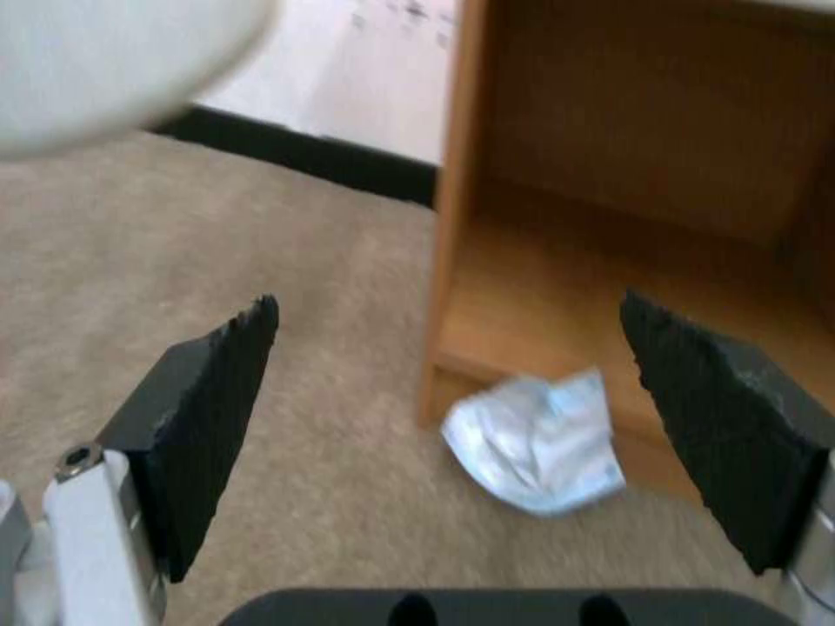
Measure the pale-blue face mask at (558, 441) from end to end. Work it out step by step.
Actual size ≈ 12.1 cm
Edge pixels: (459, 462), (613, 430)
Apparent size = √((613 − 459)² + (462 − 430)²) = 157 px
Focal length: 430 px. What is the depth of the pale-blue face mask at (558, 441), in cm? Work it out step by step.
Depth = focal length × actual size ÷ apparent size = 430 × 12.1 ÷ 157 = 33.1 cm
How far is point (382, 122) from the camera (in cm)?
62.0
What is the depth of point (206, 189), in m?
0.615
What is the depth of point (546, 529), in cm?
34.4
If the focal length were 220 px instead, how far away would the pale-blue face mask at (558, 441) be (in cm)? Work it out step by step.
Depth = focal length × actual size ÷ apparent size = 220 × 12.1 ÷ 157 = 17.0 cm
